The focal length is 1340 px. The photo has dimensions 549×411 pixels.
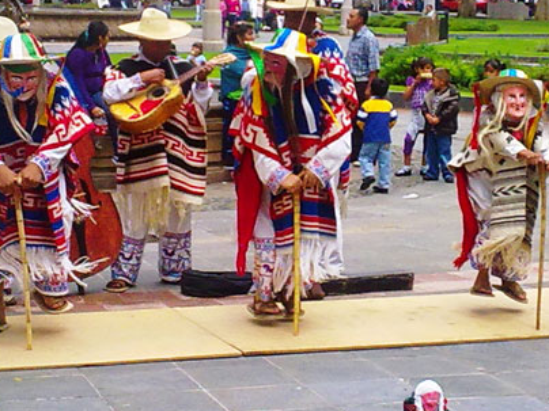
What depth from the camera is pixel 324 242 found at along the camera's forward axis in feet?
26.0

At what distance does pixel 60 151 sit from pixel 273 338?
5.38 feet

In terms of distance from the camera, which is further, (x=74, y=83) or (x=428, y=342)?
(x=74, y=83)

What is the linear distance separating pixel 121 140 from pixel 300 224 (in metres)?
1.68

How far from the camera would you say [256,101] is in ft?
25.8

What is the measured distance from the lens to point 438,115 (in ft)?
46.3

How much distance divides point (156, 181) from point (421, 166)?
23.1 ft

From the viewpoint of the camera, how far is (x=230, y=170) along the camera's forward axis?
1357 cm

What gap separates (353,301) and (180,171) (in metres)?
1.42

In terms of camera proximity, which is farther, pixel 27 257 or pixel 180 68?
pixel 180 68

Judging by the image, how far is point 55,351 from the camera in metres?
7.27

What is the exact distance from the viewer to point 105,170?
40.6 feet

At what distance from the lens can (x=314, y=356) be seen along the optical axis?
7.48 metres

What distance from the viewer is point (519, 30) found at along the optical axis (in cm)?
4332

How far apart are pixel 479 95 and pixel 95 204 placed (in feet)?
8.27

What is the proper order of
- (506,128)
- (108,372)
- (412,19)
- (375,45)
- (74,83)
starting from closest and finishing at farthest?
(108,372)
(506,128)
(74,83)
(375,45)
(412,19)

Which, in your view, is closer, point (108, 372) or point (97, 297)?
point (108, 372)

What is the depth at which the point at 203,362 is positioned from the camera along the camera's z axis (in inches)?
285

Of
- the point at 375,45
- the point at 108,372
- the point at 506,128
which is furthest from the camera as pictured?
the point at 375,45

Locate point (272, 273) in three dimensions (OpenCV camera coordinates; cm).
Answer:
(-1, 40, 803)

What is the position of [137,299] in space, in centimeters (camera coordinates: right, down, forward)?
(-90, 62, 882)

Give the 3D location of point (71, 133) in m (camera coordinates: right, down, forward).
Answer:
(-1.14, -0.40, 7.43)

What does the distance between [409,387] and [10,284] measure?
246 centimetres
